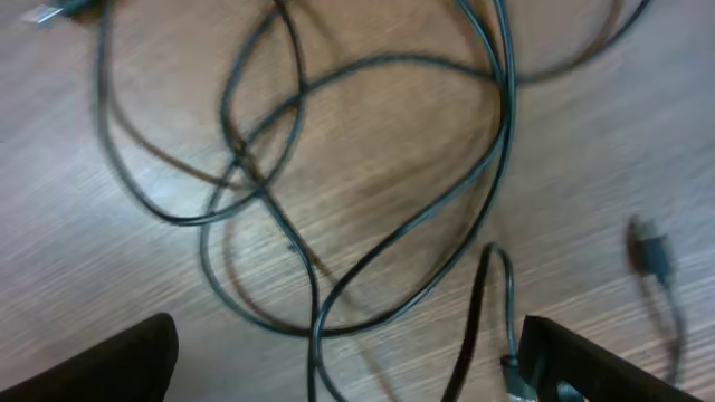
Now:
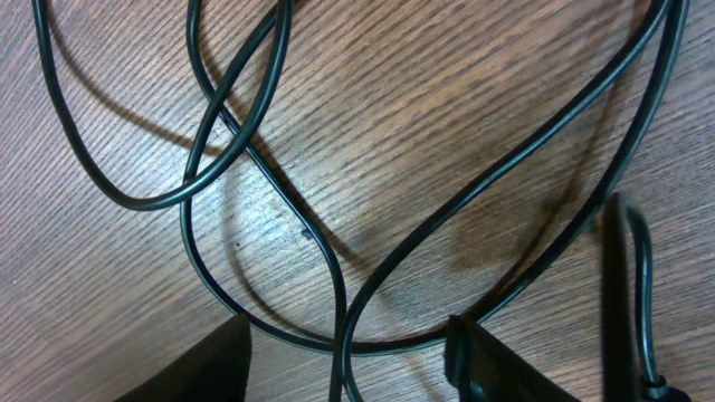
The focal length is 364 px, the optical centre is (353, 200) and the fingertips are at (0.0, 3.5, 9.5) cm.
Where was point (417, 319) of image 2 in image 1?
[362, 311]
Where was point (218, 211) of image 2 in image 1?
[222, 230]
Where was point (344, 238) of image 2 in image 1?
[316, 253]
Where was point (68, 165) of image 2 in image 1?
[96, 188]
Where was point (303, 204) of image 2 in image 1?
[289, 229]
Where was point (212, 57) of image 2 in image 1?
[237, 124]
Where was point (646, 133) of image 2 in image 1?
[494, 202]
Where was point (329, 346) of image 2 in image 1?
[298, 334]
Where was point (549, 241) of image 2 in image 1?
[444, 261]
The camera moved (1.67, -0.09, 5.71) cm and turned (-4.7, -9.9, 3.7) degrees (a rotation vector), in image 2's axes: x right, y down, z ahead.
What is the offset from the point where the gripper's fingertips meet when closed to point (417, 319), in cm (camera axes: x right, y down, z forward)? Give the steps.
Match in image 1: (362, 311)
Lens distortion: small
Without the rotation = (362, 311) rotated by (4.7, 9.9, -3.7) degrees = (431, 278)
Disparity in y = 278 - 319 = -41 px
Pixels from centre = 278 - 200 = 78 px
Depth = (focal length · move down - pixels from centre · move ahead) / disparity = (364 · (-0.09) - 78 · 5.71) / (-41) = (-32.76 - 445.38) / (-41) = -478.14 / (-41) = 11.7 cm
Right of the camera = (x - centre x) · depth / focal length = (417 - 353) · 11.7 / 364 = 2.1 cm
Down from the camera = (y - centre y) · depth / focal length = (319 - 200) · 11.7 / 364 = 3.8 cm
From the fingertips = (right, down, depth) - fingertips = (2.1, 3.8, 11.7) - (0.0, 3.5, 9.5) = (2.1, 0.3, 2.2) cm
Would the fingertips close on that exact spot? no
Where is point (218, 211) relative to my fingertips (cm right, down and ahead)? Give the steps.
Match in image 1: (222, 230)
Lens distortion: small
Without the rotation = (222, 230) rotated by (4.7, 9.9, -3.7) degrees = (291, 205)
Disparity in x = 291 - 218 = 73 px
Pixels from centre = 291 - 353 = -62 px
Depth = (focal length · move right - pixels from centre · move ahead) / disparity = (364 · 1.67 - (-62) · 5.71) / 73 = (607.88 - (-354.02)) / 73 = 961.9 / 73 = 13.2 cm
Right of the camera = (x - centre x) · depth / focal length = (218 - 353) · 13.2 / 364 = -4.9 cm
Down from the camera = (y - centre y) · depth / focal length = (211 - 200) · 13.2 / 364 = 0.4 cm
From the fingertips = (right, down, depth) - fingertips = (-4.9, 0.4, 13.2) - (0.0, 3.5, 9.5) = (-4.9, -3.1, 3.7) cm
Would the fingertips close on that exact spot? no
